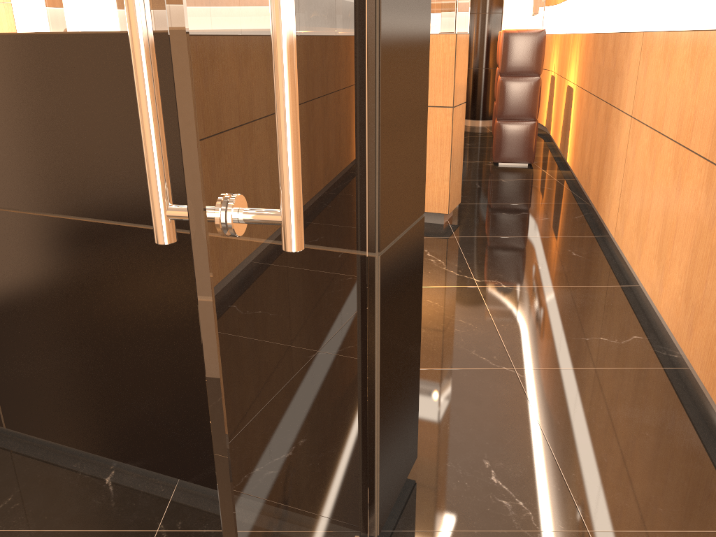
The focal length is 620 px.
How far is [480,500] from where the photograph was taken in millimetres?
2042

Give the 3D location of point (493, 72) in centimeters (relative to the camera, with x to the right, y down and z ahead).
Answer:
(222, -322, 1017)

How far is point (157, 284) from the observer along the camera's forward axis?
1818 mm

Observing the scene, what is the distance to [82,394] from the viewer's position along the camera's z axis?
211 cm

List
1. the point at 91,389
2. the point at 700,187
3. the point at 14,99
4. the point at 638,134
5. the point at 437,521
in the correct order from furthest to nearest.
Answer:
the point at 638,134
the point at 700,187
the point at 91,389
the point at 437,521
the point at 14,99

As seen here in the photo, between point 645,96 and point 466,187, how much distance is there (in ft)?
8.75

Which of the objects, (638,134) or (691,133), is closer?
(691,133)

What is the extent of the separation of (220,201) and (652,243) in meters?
3.24

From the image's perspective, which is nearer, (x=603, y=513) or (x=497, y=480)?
(x=603, y=513)

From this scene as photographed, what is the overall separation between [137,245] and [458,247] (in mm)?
3025

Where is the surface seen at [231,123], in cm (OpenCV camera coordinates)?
(-13, -15, 65)

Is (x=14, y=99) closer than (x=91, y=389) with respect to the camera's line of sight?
Yes

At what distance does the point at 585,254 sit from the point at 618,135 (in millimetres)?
883

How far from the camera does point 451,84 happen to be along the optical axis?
15.1 feet

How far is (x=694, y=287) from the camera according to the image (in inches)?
105

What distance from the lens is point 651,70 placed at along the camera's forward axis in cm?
361

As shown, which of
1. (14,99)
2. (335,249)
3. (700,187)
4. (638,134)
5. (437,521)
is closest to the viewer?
(335,249)

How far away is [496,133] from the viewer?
7.17 metres

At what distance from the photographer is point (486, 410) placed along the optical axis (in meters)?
2.53

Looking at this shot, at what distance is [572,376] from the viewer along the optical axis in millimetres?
2778

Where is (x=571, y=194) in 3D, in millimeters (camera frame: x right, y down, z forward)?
(2056, -717, 5967)

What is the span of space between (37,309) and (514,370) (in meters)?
1.97

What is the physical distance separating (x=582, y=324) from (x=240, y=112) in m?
2.95
